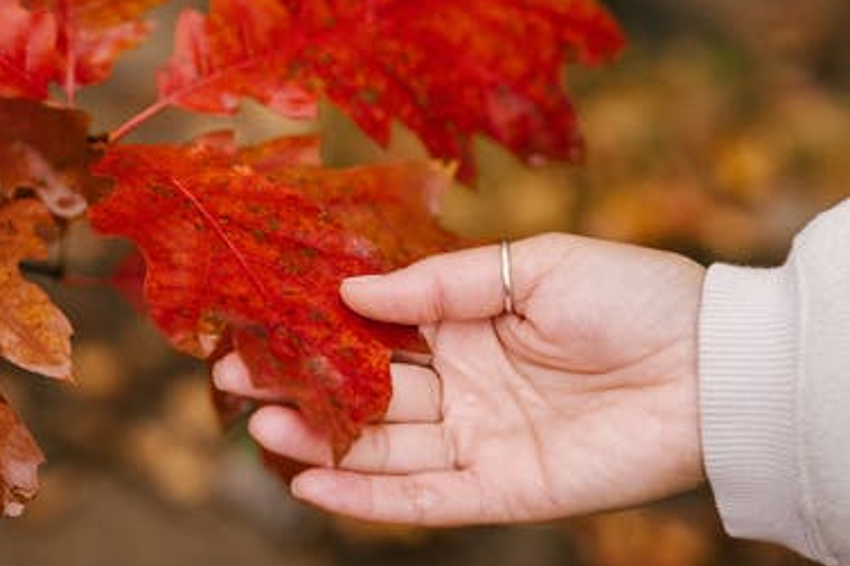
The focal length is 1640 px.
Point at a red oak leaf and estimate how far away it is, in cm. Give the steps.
Position in the image: (273, 262)
Endpoints: (107, 154), (418, 343)
Size in the image = sqrt((418 - 107)^2 + (343 - 154)^2) = 364 px
True size ≈ 13.0 cm
Depth = focal length * true size / size in the image = 1640 * 13.0 / 364 = 58.6 cm
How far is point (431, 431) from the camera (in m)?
0.721
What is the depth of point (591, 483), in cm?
72.0
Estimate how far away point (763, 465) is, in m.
0.695
